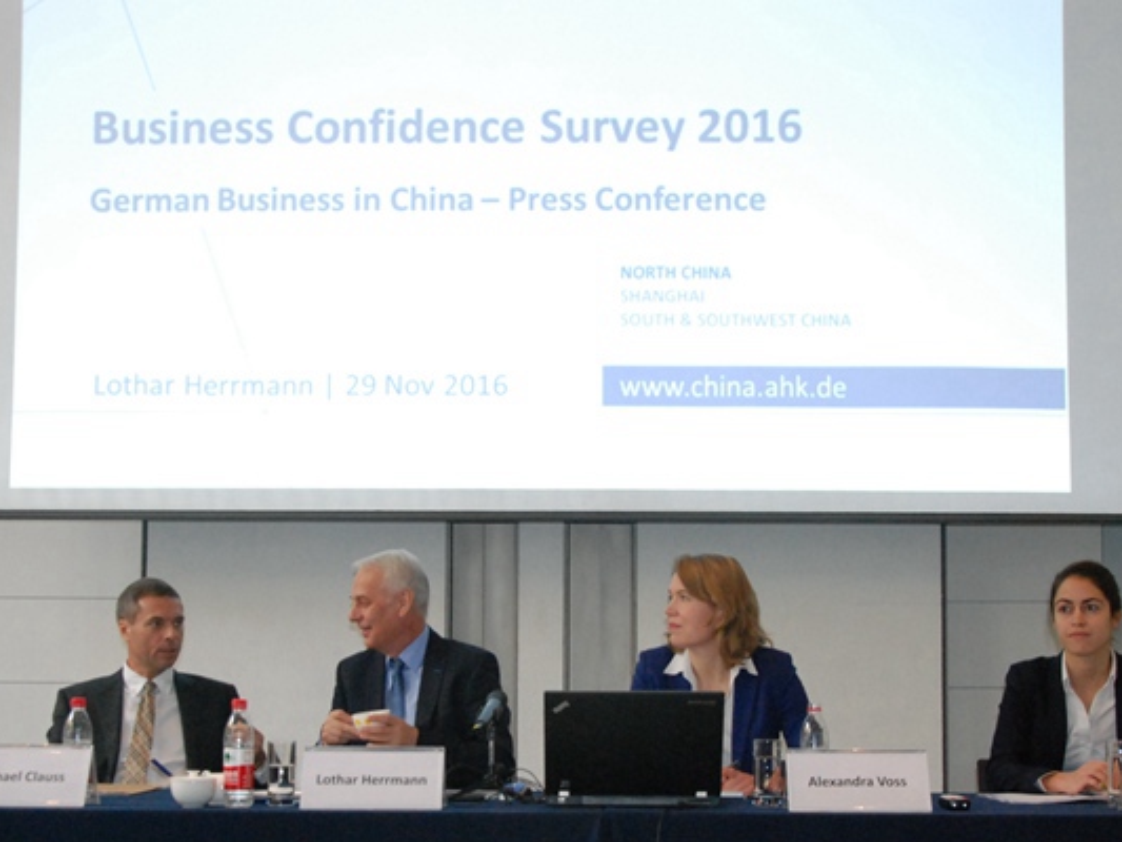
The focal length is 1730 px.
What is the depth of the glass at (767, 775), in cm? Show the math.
Edge pixels: (768, 738), (769, 805)
Real size ≈ 14.4 cm
Size in pixels = √((769 - 768)² + (805 - 738)²) = 67 px
Distance = focal length · real size / size in pixels = 1730 · 14.4 / 67 = 371.8 cm
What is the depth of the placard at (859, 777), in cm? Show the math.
Edge pixels: (785, 781), (931, 781)
Real size ≈ 30.3 cm
Size in pixels = 931 - 785 = 146 px
Distance = focal length · real size / size in pixels = 1730 · 30.3 / 146 = 359.0 cm
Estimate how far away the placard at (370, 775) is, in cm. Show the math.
Edge pixels: (297, 779), (445, 779)
Real size ≈ 30.9 cm
Size in pixels = 445 - 297 = 148 px
Distance = focal length · real size / size in pixels = 1730 · 30.9 / 148 = 361.2 cm
